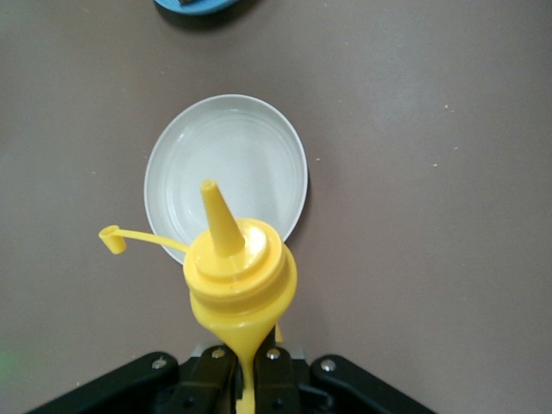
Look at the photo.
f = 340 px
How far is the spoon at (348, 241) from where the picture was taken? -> The camera can't see the spoon from here.
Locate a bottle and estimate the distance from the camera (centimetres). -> (238, 276), 11.7 cm
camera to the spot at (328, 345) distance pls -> I'd estimate 33.1 cm.
